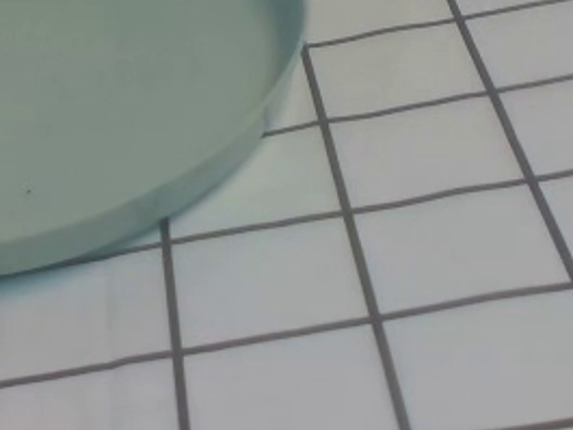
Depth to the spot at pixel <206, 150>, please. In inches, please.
Roughly 13.9 in.
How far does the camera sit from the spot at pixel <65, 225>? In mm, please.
It's about 335 mm away.
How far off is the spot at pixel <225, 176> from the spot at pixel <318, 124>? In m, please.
Roughly 0.035 m in a straight line.
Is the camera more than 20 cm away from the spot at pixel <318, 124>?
Yes.
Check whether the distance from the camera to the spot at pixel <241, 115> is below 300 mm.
No.
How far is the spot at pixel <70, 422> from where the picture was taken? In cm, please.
I'd say 30.7 cm.
